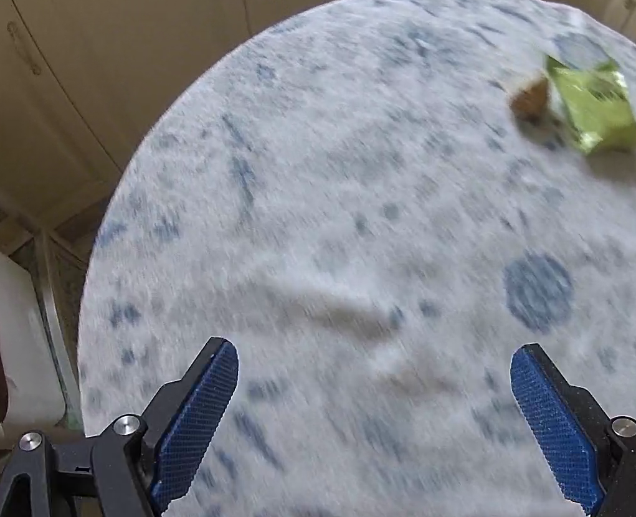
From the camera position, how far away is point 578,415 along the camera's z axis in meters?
0.068

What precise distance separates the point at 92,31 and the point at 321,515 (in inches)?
32.05

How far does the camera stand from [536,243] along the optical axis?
175mm

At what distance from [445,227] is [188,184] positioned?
0.137 metres

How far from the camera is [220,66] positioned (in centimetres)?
23.7

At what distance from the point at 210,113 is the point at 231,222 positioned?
79 mm

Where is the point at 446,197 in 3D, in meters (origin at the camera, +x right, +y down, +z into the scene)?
(0.065, -0.031, 0.188)

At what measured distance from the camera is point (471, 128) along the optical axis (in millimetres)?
205

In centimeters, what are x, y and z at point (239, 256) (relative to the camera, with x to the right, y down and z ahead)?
(-3.8, -0.1, 18.3)

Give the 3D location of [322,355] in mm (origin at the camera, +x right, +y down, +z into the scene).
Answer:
(2, 42, 164)

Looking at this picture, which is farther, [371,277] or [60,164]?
[60,164]

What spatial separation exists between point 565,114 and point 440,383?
195 mm

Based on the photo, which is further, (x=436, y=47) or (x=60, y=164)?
(x=60, y=164)

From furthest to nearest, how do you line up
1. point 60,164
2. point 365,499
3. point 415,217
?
point 60,164 > point 415,217 > point 365,499

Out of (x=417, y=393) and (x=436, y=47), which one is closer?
(x=417, y=393)

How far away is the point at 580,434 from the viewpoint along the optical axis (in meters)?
0.062

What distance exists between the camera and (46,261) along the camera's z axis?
0.605m

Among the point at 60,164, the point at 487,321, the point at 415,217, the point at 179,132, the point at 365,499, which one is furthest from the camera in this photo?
the point at 60,164

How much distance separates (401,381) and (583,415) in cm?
9.4

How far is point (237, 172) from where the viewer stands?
201 mm

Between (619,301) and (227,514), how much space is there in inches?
8.62

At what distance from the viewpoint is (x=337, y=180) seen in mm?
196

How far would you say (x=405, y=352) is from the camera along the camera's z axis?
0.161 metres
